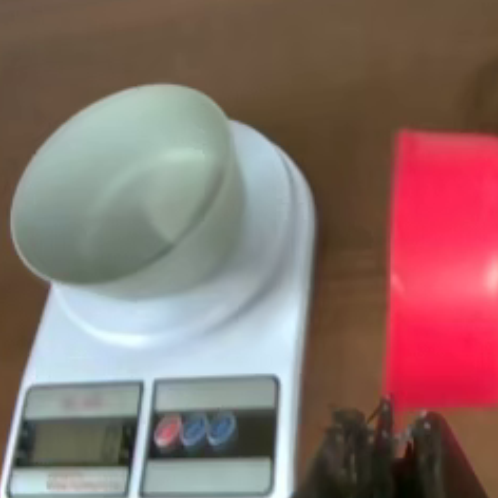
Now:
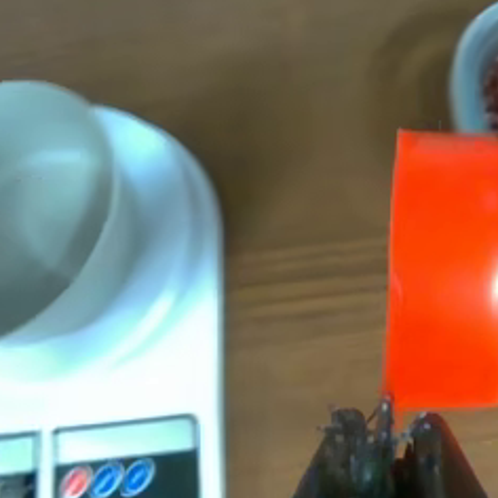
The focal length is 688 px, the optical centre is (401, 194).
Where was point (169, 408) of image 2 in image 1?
[256, 369]
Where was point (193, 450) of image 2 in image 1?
[273, 408]
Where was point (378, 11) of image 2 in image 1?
[468, 53]
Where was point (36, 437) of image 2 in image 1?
[141, 386]
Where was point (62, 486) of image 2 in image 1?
[157, 430]
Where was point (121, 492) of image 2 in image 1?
[206, 440]
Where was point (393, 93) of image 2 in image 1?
[476, 121]
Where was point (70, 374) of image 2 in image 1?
[176, 331]
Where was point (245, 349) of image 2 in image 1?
[327, 331]
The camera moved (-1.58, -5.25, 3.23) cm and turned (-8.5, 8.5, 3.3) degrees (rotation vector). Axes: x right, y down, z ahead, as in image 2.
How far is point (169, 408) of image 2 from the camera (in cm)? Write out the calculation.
Same point in image 1: (256, 369)
Lens distortion: small
Corrected for the turn = (256, 369) rotated by (8.5, -8.5, -3.3) degrees = (158, 279)
Disparity in y = 279 - 408 = -129 px
Pixels from centre = 279 - 194 = 85 px
Depth = (focal length * move down - pixels from centre * move ahead) / disparity = (688 * (-5.25) - 85 * 3.23) / (-129) = (-3612 - 274.55) / (-129) = -3886.55 / (-129) = 30.1 cm
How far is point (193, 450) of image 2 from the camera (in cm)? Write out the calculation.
Same point in image 1: (273, 408)
Lens distortion: small
Corrected for the turn = (273, 408) rotated by (8.5, -8.5, -3.3) degrees = (180, 316)
Disparity in y = 316 - 450 = -134 px
Pixels from centre = 316 - 194 = 122 px
Depth = (focal length * move down - pixels from centre * move ahead) / disparity = (688 * (-5.25) - 122 * 3.23) / (-134) = (-3612 - 394.06) / (-134) = -4006.06 / (-134) = 29.9 cm
